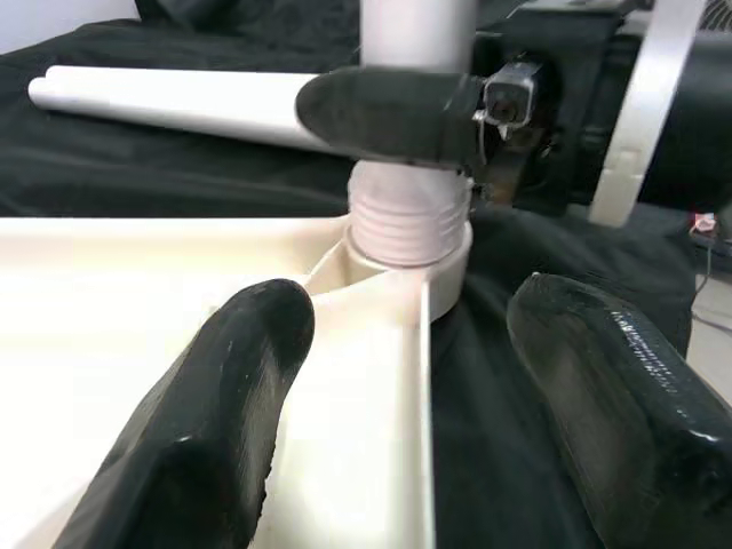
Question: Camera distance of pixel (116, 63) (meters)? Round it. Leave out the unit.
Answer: 0.42

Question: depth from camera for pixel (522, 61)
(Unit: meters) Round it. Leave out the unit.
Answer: 0.11

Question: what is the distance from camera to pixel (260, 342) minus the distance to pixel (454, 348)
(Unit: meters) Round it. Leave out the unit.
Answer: -0.11

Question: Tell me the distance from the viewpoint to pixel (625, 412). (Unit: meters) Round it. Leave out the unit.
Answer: 0.06

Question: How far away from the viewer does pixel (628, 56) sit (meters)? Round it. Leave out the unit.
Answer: 0.10

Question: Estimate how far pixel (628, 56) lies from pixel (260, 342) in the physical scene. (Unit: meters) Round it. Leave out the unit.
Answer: 0.10

